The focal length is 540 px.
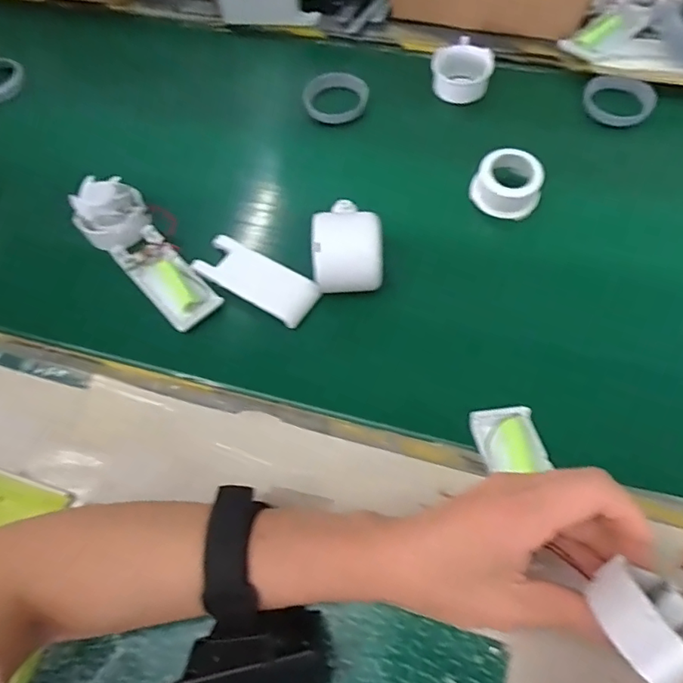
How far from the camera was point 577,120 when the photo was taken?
516 mm

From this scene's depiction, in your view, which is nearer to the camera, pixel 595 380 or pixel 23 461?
pixel 23 461

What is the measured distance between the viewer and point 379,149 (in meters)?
0.518

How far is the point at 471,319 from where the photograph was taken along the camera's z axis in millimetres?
543

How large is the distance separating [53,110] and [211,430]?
75.5cm

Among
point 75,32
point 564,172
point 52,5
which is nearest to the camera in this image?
point 564,172

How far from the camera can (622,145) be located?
51.5 centimetres

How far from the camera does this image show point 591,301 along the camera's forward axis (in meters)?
0.548

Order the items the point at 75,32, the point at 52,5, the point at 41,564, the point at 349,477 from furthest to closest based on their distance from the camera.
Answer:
the point at 75,32, the point at 52,5, the point at 349,477, the point at 41,564

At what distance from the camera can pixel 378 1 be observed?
570 mm

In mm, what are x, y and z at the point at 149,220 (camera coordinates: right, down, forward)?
(-164, -103, 470)

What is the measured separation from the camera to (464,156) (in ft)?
1.685

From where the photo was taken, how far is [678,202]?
520mm

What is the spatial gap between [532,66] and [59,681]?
0.627 meters

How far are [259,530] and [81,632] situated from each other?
10.3 centimetres

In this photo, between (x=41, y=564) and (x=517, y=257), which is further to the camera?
(x=517, y=257)

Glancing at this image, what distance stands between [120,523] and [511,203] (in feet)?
1.193

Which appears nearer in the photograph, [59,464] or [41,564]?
[41,564]

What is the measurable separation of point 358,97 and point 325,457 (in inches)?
14.23

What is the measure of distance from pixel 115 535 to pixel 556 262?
461mm

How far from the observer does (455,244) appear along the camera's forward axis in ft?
1.707

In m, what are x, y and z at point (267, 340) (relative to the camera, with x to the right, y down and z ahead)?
(-0.061, -0.001, 0.451)

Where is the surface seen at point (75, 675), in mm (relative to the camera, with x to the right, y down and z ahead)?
(-148, 187, 303)
